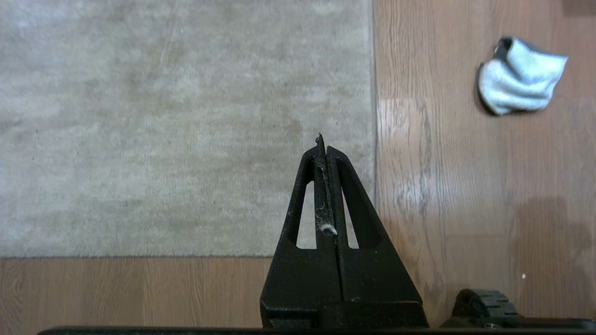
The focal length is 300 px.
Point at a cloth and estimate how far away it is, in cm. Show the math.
Location: (519, 77)
Opposite edges: (480, 66), (552, 94)
Apparent size = √((552 - 480)² + (94 - 66)²) = 77 px
True size ≈ 15.3 cm
Distance from the camera = focal length × true size / apparent size = 300 × 15.3 / 77 = 59.6 cm
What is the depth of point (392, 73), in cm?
66.0
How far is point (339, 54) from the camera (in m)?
0.657
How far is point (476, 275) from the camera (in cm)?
62.0
